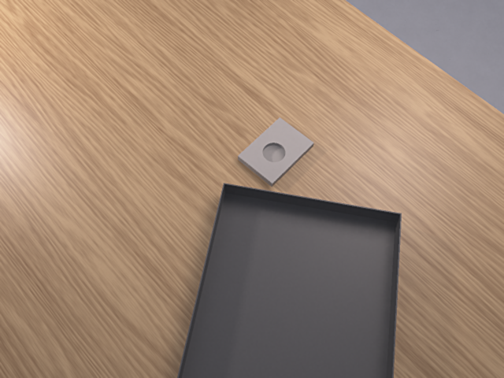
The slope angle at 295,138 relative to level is 0°.
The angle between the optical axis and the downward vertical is 27°.
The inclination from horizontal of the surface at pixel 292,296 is 0°.
